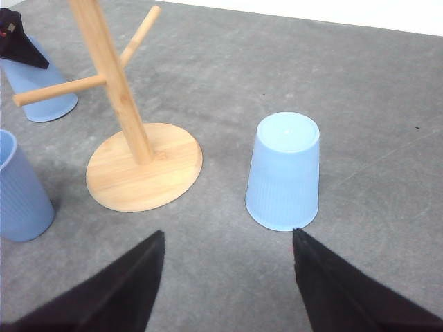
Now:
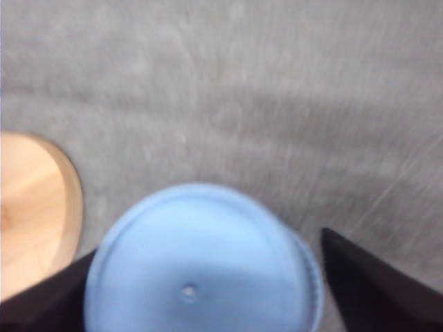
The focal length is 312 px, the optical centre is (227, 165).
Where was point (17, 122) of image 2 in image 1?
[168, 122]
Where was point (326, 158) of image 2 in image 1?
[327, 158]
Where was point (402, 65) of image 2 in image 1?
[368, 129]
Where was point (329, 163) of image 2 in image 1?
[329, 160]
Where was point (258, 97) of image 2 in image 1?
hidden
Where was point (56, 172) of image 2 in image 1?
[194, 142]
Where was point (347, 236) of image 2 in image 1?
[334, 188]
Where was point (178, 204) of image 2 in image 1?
[285, 116]
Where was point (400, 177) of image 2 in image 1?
[361, 170]
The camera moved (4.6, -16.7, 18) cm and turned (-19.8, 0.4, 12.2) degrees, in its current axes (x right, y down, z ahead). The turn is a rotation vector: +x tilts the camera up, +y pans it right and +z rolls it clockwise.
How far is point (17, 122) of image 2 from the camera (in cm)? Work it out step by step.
In image 1: (168, 122)
Lens distortion: small
Corrected for the turn = (168, 122) rotated by (19.8, -0.4, -12.2) degrees = (138, 19)
Parallax in x = 138 − 17 = 121 px
Pixels from centre = 138 − 227 = -89 px
Depth = (focal length × move right − pixels from centre × move ahead) ÷ parallax = (312 × 4.6 − (-89) × 18) ÷ 121 = (1435.2 − (-1602)) ÷ 121 = 3037.2 ÷ 121 = 25.1 cm
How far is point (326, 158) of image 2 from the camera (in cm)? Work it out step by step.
In image 1: (327, 158)
Lens distortion: small
Corrected for the turn = (327, 158) rotated by (19.8, -0.4, -12.2) degrees = (317, 22)
Parallax in y = 22 − 158 = -136 px
Pixels from centre = 22 − 165 = -143 px
Depth = (focal length × move down − pixels from centre × move ahead) ÷ parallax = (312 × (-16.7) − (-143) × 18) ÷ (-136) = (-5210.4 − (-2574)) ÷ (-136) = -2636.4 ÷ (-136) = 19.4 cm
